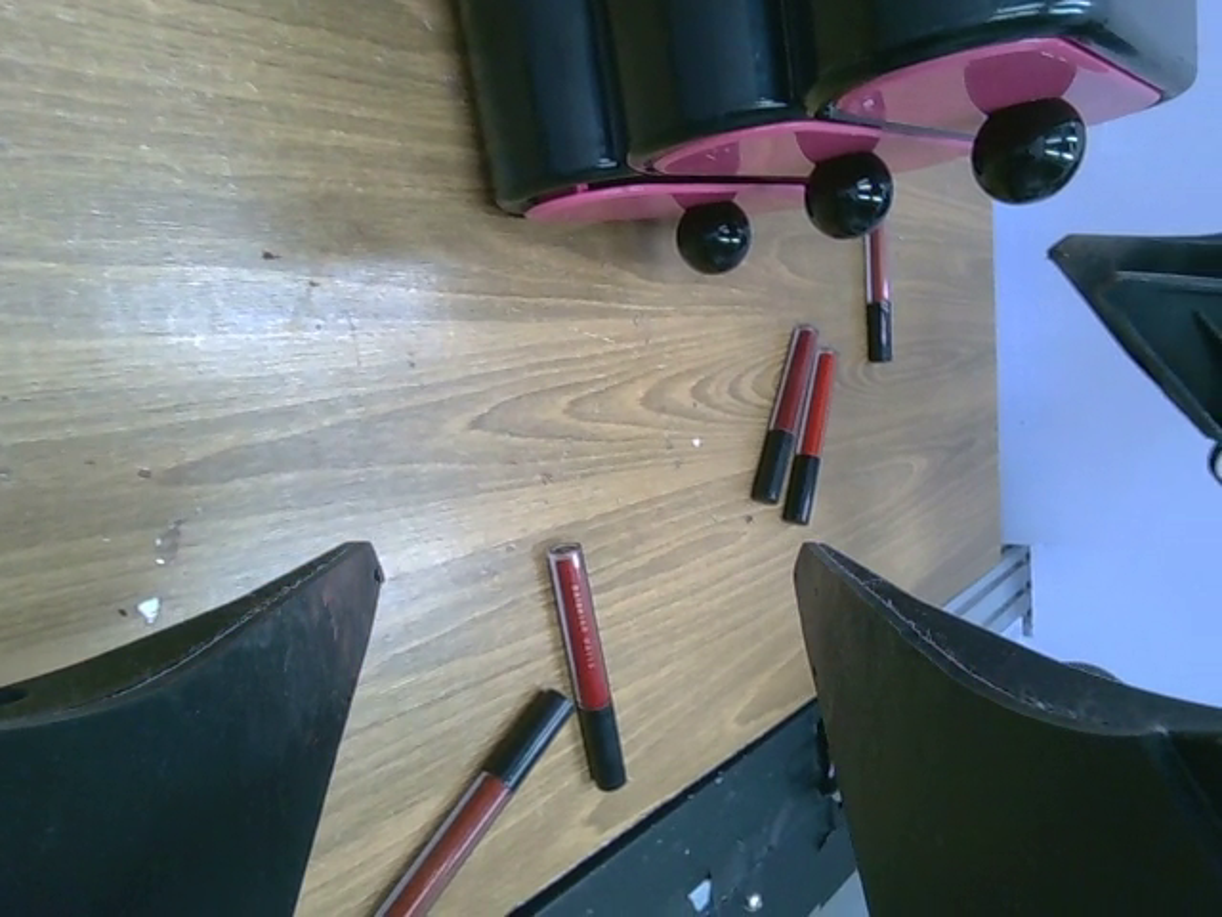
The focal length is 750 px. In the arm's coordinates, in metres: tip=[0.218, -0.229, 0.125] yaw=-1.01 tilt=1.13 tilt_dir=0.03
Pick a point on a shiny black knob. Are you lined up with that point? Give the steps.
Shiny black knob: pixel (1028, 151)
Spot straight below the gripper: (325, 534)
Error right in the picture ≈ 0.132 m
Error up in the picture ≈ 0.111 m
Picture right, in the arm's axes = (cos(yaw), sin(yaw)) = (cos(-1.01), sin(-1.01)) = (0.532, -0.847)
Picture up, in the arm's axes = (-sin(yaw), cos(yaw)) = (0.847, 0.532)
Move = error right × picture right + error up × picture up = 0.132 × (0.532, -0.847) + 0.111 × (0.847, 0.532) = (0.164, -0.053) m
New position = tip + move = (0.218, -0.229) + (0.164, -0.053) = (0.382, -0.282) m
Distance to move = √(0.164² + (-0.053)²) = 0.172 m
Lined up (within 0.02 m)? 0.172 ≥ 0.02, so no
